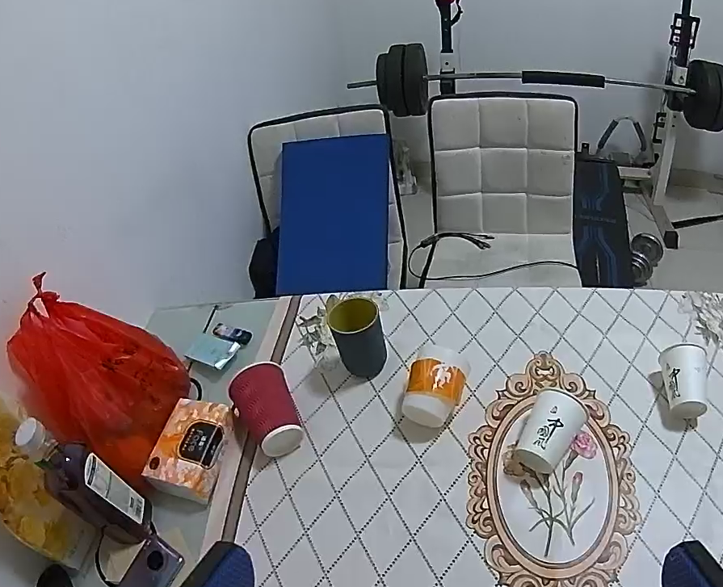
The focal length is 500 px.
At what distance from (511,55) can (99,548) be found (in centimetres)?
232.9

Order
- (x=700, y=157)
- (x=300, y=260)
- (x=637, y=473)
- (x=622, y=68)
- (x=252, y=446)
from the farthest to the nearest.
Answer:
(x=700, y=157) > (x=622, y=68) > (x=300, y=260) > (x=252, y=446) > (x=637, y=473)

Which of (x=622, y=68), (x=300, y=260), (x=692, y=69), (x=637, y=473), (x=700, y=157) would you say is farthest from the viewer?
(x=700, y=157)

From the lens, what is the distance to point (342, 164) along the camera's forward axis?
1.30 meters

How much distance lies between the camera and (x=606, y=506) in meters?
0.50

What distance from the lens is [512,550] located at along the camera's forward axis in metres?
0.49

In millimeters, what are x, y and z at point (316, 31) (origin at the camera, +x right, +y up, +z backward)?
(-227, 1072, -1819)

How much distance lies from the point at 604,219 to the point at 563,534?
64.56 inches

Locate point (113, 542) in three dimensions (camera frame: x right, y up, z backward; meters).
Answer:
(-0.386, -0.335, -0.599)

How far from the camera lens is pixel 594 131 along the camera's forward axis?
86.19 inches

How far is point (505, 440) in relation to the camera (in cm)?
60.1

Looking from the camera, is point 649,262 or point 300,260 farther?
point 649,262

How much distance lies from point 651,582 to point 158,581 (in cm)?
62.2

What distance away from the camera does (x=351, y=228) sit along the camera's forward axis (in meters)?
1.29

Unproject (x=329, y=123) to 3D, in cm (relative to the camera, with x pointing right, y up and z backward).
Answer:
(-10.1, 47.4, -132.7)

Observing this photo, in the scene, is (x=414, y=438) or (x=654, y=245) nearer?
(x=414, y=438)

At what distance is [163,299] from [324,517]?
2.119 feet

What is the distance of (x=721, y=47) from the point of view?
67.24 inches

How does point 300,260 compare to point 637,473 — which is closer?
point 637,473

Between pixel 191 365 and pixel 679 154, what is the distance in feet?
8.29

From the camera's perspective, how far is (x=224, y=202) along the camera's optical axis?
4.165 ft

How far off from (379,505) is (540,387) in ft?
0.92

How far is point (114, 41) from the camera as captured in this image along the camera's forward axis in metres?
0.78
